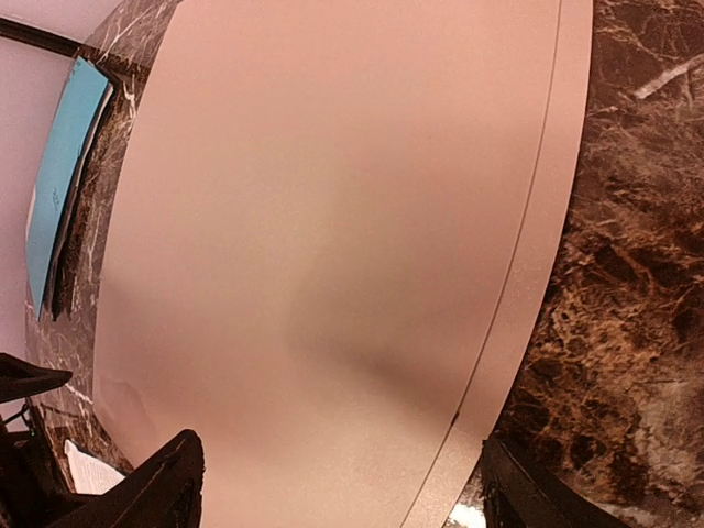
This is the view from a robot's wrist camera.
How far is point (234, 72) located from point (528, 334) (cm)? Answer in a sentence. The distance separating point (234, 72) and point (528, 334) is roughly 18.4 centimeters.
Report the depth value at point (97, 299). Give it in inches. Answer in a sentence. The distance from the camera to point (97, 299) is 10.7 inches.
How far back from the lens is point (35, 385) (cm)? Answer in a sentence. The depth of point (35, 385) is 15.9 centimeters.
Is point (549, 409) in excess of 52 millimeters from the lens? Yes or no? yes
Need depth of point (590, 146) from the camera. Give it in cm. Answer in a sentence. The estimated depth of point (590, 146) from the camera is 8.5 centimeters.
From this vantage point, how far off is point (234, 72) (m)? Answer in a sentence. From where the picture was taken, point (234, 72) is about 0.178 meters away.
